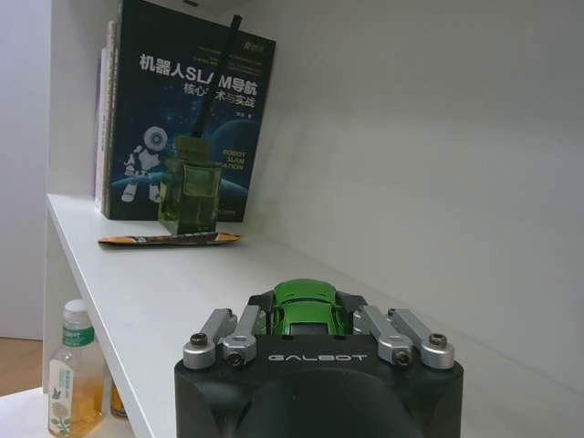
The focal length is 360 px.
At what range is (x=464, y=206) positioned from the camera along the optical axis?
0.927 feet

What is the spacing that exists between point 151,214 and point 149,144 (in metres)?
0.092

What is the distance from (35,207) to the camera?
1701 millimetres

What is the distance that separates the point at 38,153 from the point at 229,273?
5.765ft

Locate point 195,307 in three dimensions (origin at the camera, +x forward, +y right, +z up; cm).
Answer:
(25.9, -6.7, -6.2)

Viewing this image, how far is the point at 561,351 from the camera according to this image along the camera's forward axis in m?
0.232

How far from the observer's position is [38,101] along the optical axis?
1597mm

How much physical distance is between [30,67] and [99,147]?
4.914 feet

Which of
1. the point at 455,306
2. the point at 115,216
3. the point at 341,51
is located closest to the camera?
the point at 455,306

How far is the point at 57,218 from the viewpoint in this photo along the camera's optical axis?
421 mm

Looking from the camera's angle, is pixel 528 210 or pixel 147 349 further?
pixel 528 210

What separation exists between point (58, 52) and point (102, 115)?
125mm

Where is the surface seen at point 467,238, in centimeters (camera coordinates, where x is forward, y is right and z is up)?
(28.0, 14.2, -1.3)

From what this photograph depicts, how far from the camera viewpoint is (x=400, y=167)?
328 mm

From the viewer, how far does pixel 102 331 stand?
0.220m

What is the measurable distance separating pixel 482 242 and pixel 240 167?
34.0 cm

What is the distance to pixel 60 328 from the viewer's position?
1.951 ft

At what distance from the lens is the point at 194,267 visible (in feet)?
1.102

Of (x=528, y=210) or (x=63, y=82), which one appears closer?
(x=528, y=210)

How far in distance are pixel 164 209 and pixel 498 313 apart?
37.3 cm

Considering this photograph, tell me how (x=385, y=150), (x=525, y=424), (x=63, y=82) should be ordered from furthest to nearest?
(x=63, y=82) > (x=385, y=150) > (x=525, y=424)

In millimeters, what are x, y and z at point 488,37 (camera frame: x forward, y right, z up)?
(267, 151, 139)

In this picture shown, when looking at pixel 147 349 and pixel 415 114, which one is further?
pixel 415 114
